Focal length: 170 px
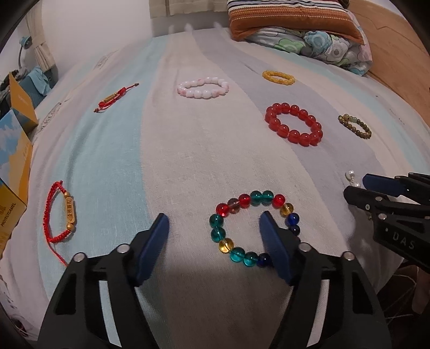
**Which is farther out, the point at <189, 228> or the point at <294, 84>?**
The point at <294, 84>

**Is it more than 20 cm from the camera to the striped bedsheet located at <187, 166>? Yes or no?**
No

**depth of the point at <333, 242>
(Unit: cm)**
9.9 cm

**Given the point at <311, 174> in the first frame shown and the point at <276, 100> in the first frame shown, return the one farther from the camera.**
The point at <276, 100> in the first frame shown

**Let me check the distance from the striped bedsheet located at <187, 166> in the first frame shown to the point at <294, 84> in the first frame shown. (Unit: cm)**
27.5 cm

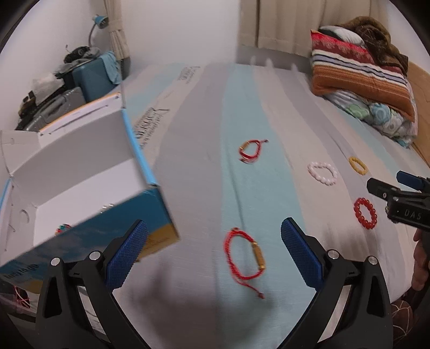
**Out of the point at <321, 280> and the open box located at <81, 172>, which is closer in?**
The point at <321, 280>

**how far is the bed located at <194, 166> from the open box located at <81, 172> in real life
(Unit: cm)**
25.5 cm

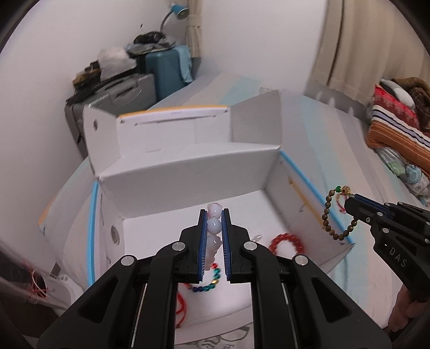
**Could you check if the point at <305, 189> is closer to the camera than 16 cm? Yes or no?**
No

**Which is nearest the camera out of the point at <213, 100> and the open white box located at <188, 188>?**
The open white box located at <188, 188>

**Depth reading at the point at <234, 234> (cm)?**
8.7 cm

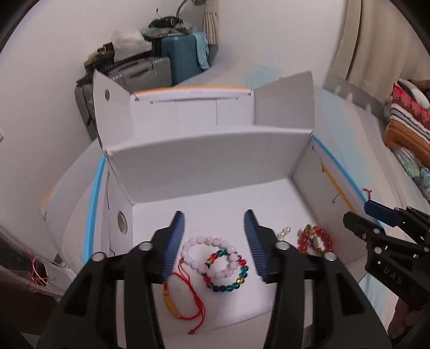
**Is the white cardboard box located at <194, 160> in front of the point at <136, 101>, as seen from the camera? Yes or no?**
Yes

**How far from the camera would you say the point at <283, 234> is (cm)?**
24.4 cm

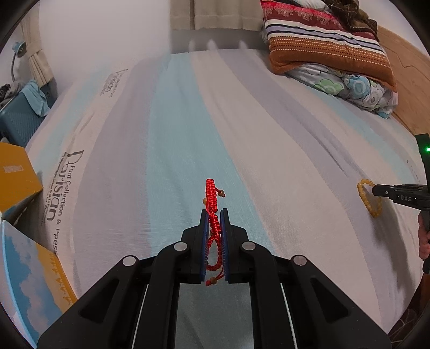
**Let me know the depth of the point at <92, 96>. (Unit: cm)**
51.0 cm

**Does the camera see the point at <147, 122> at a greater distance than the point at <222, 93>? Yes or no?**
No

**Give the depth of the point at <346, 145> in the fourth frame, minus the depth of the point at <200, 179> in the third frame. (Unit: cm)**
18.5 cm

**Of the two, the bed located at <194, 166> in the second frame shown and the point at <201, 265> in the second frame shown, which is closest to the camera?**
The point at <201, 265> in the second frame shown

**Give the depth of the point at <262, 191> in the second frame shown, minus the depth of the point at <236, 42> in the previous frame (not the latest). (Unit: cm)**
-60.5 cm

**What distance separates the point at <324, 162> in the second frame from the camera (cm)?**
32.9 cm

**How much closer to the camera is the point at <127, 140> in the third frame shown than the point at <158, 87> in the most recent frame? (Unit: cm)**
7.8 cm

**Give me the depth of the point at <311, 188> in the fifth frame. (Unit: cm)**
23.1 cm

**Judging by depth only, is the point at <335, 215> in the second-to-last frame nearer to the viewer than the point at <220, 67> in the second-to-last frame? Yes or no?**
Yes

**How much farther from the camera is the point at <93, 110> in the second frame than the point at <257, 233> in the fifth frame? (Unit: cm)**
20.3 cm

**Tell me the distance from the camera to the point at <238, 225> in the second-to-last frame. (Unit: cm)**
25.7 cm

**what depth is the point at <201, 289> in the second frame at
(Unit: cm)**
17.4 cm

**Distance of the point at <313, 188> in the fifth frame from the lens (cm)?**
23.1 cm

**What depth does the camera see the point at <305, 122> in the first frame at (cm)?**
18.3 cm

